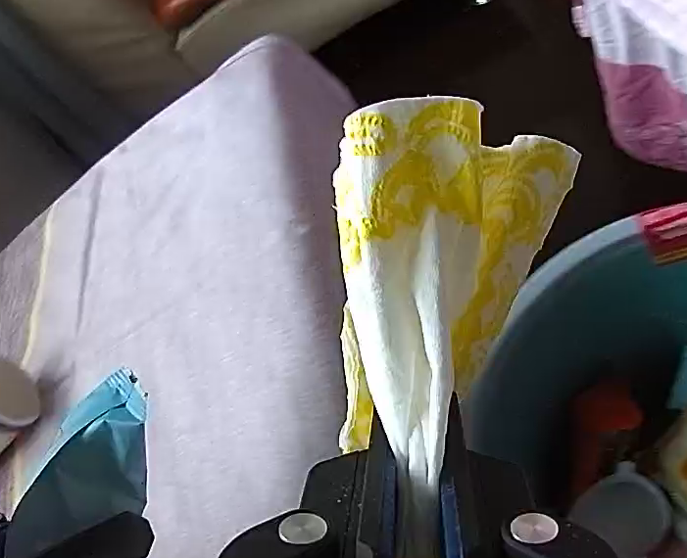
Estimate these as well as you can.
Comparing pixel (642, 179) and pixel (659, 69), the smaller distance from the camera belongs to pixel (659, 69).
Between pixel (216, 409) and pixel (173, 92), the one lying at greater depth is pixel (173, 92).
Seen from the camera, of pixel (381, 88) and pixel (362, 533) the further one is pixel (381, 88).
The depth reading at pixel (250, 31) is 1.082 metres.
